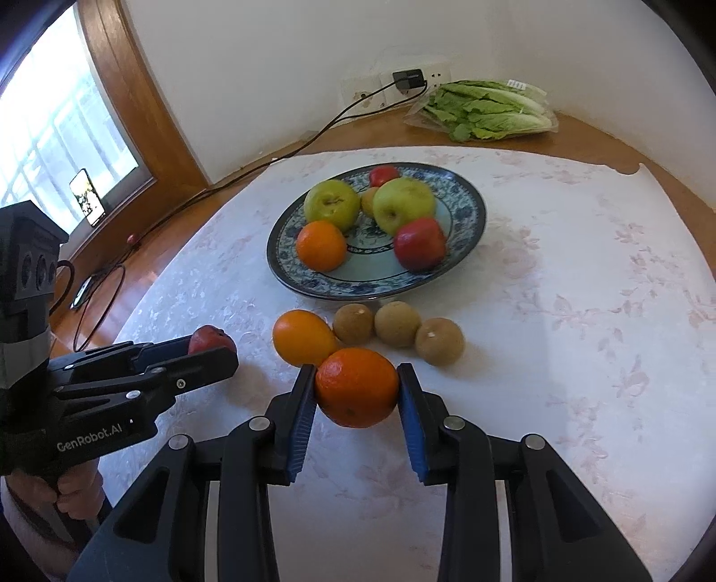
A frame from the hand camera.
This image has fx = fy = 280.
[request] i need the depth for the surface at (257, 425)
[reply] It's about 0.075 m away.
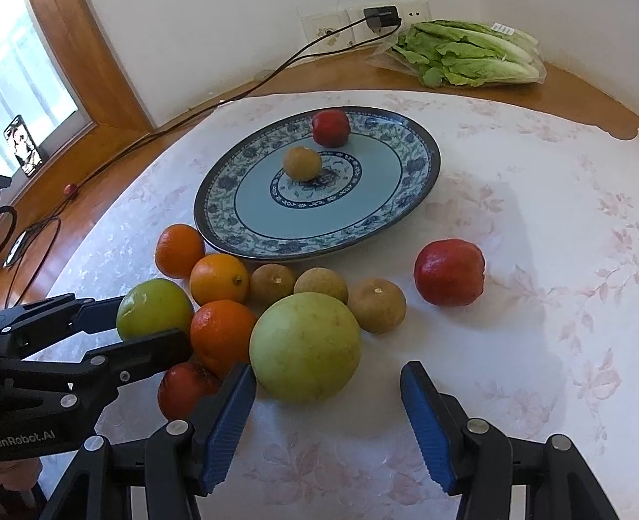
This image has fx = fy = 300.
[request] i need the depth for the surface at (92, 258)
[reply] It's about 0.249 m away.
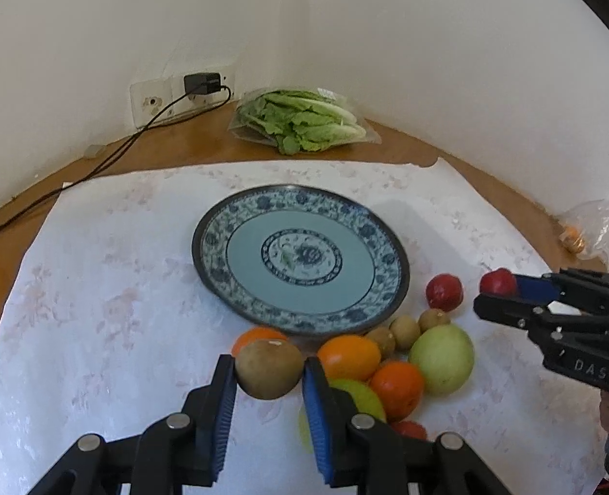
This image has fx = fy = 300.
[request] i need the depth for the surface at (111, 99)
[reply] It's about 0.383 m away.
